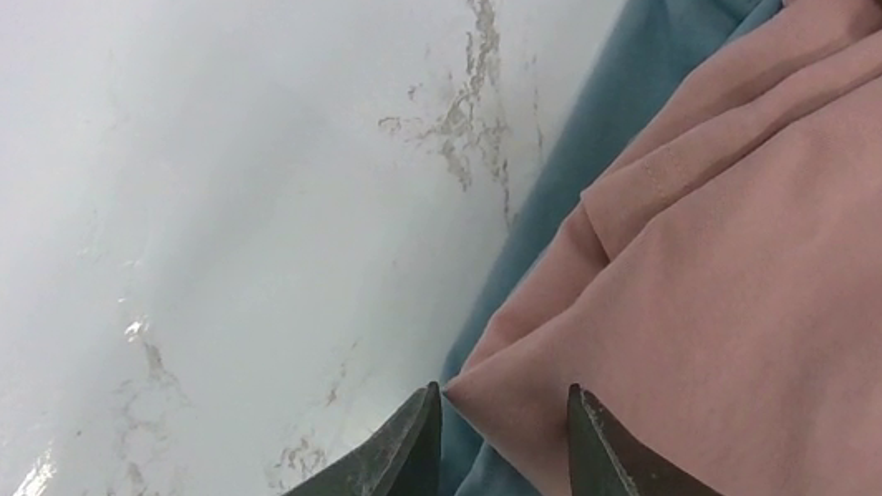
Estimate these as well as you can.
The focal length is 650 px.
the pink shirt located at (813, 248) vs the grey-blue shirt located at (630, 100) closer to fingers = the pink shirt
